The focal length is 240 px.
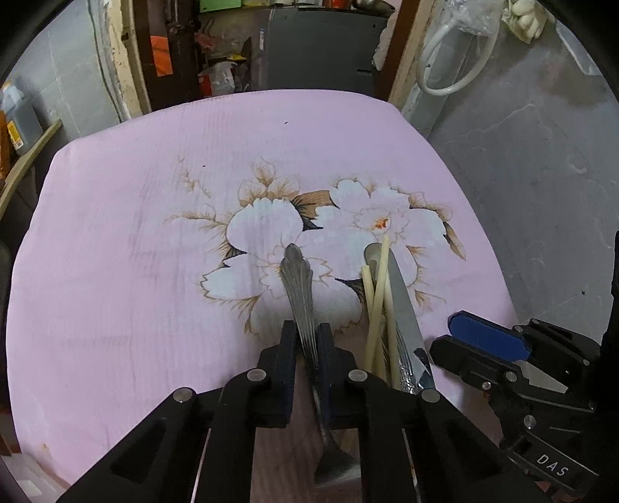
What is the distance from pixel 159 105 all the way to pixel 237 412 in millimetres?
780

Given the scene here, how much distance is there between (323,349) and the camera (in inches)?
3.84

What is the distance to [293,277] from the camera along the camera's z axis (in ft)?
0.449

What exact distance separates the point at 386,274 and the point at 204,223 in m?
0.122

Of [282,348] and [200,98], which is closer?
[282,348]

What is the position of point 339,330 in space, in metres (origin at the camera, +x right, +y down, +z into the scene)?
(0.018, 0.033, 0.125)

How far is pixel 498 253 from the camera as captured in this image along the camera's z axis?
43.1 centimetres

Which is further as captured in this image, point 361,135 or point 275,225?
point 361,135

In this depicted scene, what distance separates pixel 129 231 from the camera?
0.452ft

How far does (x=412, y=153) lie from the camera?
7.99 inches

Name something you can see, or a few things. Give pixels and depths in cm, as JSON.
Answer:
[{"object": "spoon", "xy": [300, 290], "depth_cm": 13.3}, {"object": "table knife", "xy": [404, 309], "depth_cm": 12.8}]

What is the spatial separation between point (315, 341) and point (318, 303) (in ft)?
0.078

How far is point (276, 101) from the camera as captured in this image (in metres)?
0.216

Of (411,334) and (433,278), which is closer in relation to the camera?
(411,334)

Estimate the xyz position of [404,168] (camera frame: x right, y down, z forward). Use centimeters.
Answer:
(9.1, -9.3, 19.2)

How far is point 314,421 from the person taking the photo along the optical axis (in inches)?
3.99

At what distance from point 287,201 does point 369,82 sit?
96.2 centimetres

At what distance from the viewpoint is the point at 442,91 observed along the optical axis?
0.379 meters
